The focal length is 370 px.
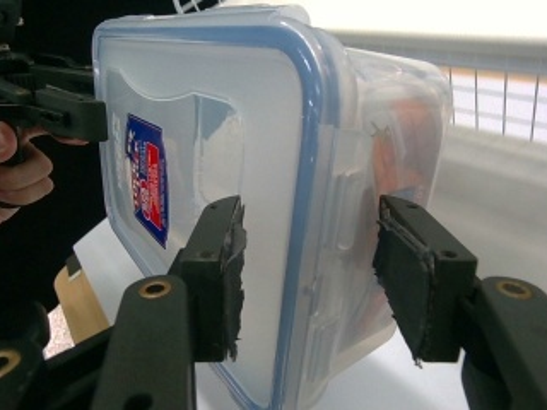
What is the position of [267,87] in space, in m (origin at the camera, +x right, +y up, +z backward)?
(-0.001, 0.029, -0.092)

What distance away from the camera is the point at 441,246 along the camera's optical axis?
0.248ft

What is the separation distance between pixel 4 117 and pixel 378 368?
0.958 ft

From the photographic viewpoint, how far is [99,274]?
48.9cm

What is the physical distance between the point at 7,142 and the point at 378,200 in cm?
23.6

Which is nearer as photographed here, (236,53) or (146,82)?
(236,53)

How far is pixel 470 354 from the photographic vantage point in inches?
2.68

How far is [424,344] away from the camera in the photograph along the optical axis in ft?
0.244

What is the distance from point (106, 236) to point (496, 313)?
1.820 feet

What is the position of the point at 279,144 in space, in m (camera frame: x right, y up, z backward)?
(0.002, 0.015, -0.091)

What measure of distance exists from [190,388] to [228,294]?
0.026 metres

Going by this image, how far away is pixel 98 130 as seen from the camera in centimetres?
21.0

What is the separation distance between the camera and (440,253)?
0.073 m

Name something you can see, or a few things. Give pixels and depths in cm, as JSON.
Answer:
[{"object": "container", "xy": [207, 110], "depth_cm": 13.3}]

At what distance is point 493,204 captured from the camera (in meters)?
0.306

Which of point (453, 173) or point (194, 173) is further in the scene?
point (453, 173)

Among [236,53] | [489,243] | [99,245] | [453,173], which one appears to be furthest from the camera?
[99,245]

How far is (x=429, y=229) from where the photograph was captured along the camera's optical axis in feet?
0.272
